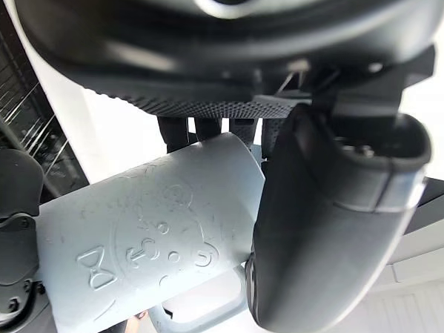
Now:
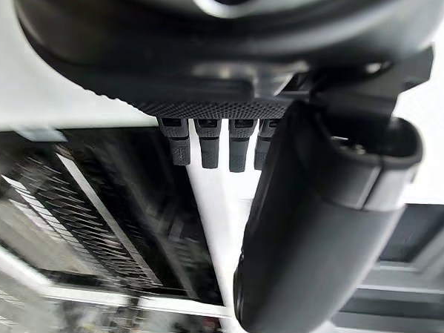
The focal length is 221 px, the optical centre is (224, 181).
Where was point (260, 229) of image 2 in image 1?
on the gripper
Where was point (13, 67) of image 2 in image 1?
out of view
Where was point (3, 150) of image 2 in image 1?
out of view
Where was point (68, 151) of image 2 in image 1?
out of view
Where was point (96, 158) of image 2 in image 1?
out of view
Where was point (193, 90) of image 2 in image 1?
on the gripper
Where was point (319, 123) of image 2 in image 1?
on the gripper
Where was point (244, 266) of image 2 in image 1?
on the gripper
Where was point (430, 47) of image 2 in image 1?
on the gripper
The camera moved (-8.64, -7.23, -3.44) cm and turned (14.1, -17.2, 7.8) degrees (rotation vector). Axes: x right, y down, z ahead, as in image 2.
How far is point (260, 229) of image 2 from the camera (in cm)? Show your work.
In image 1: it moves with the camera, so can't triangulate
Estimated depth ≈ 6.5 cm
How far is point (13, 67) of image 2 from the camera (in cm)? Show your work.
In image 1: out of view, so can't triangulate
Estimated depth ≈ 21.8 cm
